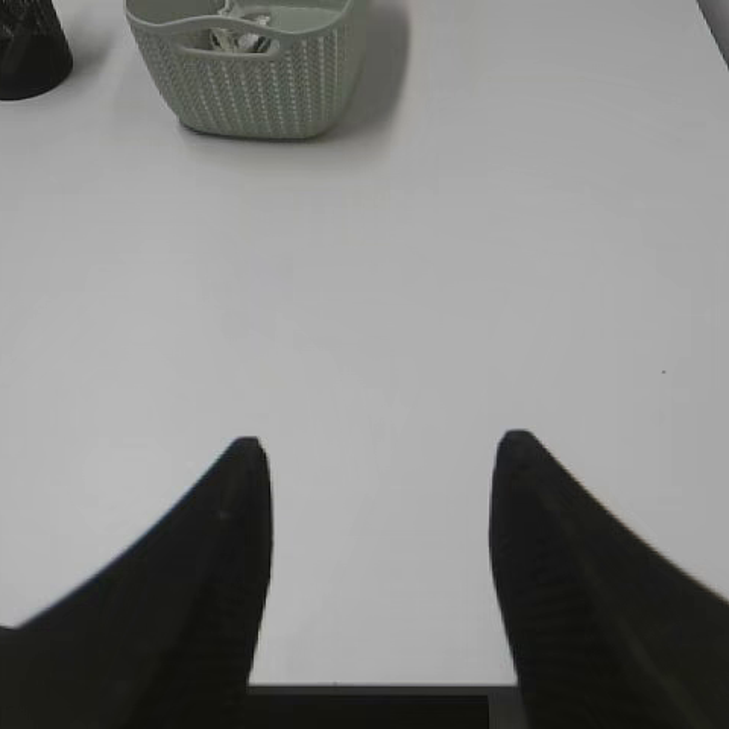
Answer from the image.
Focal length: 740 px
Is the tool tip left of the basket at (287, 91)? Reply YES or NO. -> NO
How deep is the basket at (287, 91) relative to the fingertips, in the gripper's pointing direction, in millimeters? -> Roughly 410 millimetres
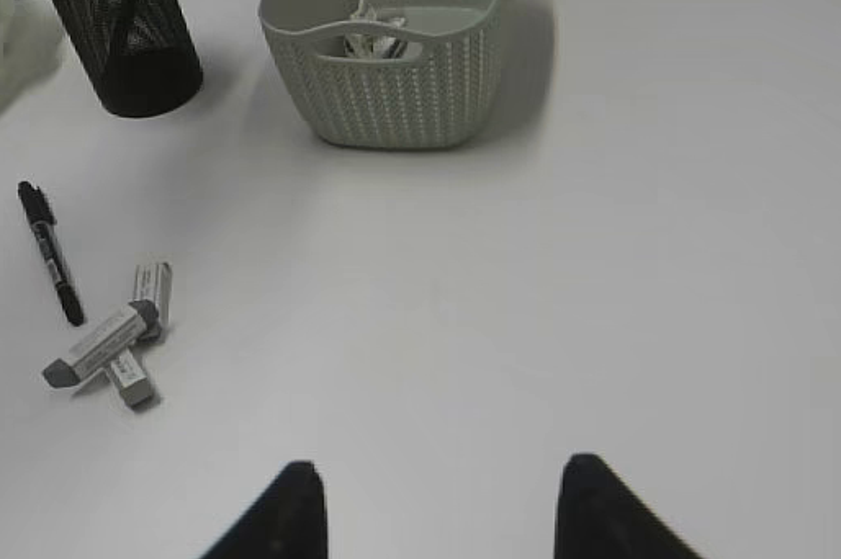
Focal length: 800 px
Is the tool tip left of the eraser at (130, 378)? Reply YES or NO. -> NO
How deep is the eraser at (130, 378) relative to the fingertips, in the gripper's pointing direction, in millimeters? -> Roughly 284 millimetres
